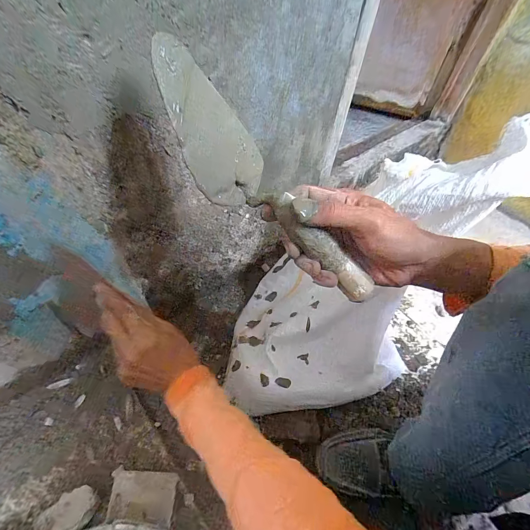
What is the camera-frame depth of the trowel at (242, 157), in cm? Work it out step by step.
Opposite edges: (151, 42), (360, 302)
Real size across the view ≈ 32.1 cm
Size in pixels = sqrt((360 - 151)^2 + (302 - 42)^2) = 334 px
Focal length ≈ 300 px
Depth = focal length * real size / size in pixels = 300 * 32.1 / 334 = 28.8 cm
